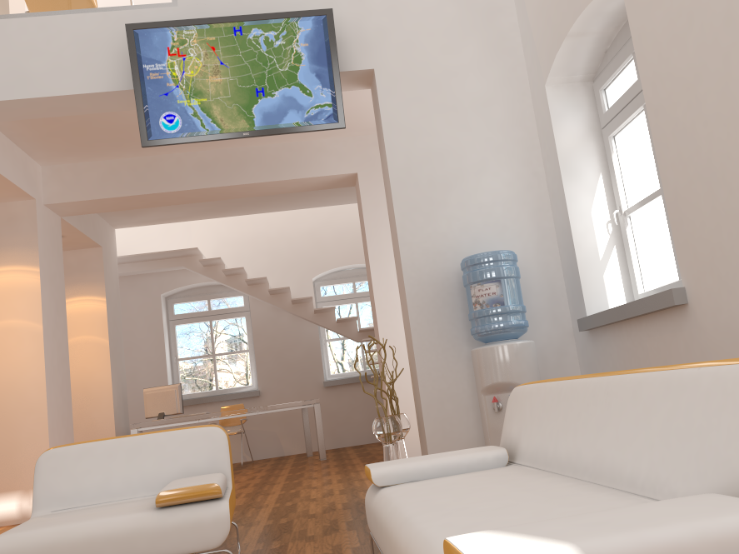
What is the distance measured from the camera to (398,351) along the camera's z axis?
292 inches

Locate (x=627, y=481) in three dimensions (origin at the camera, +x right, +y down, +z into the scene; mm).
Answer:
(653, 516, 1857)

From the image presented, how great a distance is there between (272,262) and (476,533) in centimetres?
1031

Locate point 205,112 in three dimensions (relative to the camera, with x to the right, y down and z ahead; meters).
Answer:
(-1.12, -1.12, 5.05)

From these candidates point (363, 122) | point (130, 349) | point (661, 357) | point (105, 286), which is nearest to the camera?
point (661, 357)

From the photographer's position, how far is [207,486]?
3.10 m

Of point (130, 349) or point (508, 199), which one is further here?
point (130, 349)

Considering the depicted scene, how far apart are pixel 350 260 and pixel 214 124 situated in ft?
21.6

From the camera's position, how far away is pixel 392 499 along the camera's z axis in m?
2.41

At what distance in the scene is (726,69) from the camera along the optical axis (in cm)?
294

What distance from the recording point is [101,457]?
364cm

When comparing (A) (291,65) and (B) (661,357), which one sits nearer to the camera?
(B) (661,357)

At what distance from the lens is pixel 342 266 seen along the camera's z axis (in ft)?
37.9

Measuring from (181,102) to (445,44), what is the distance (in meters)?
1.93

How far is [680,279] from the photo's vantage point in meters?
4.18

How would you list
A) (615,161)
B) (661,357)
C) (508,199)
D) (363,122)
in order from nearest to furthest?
1. (661,357)
2. (615,161)
3. (508,199)
4. (363,122)

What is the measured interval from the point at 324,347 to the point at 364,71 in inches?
270

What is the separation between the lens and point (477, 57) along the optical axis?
537cm

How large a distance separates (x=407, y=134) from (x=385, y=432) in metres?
2.07

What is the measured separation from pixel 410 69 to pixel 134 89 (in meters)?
1.92

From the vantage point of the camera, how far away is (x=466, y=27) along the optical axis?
540 cm

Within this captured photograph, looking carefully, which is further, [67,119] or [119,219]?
[119,219]

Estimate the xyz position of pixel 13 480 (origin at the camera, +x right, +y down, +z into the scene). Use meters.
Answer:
(-3.21, 1.83, 6.81)
